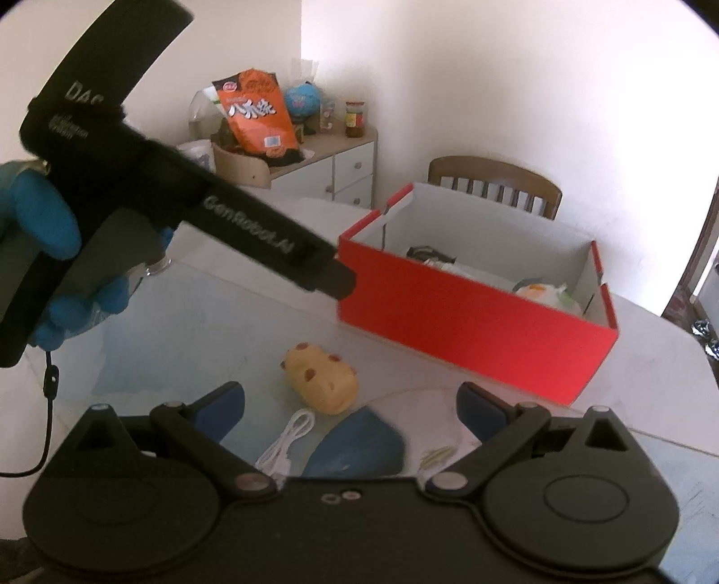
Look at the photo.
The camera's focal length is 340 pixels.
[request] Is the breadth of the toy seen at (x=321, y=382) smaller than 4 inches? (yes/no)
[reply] yes
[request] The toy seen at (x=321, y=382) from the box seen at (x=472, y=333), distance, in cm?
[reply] 14 centimeters
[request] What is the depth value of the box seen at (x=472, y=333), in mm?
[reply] 296 millimeters
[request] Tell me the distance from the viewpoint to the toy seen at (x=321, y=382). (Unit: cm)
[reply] 26 centimeters
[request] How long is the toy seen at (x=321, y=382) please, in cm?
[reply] 7 centimeters
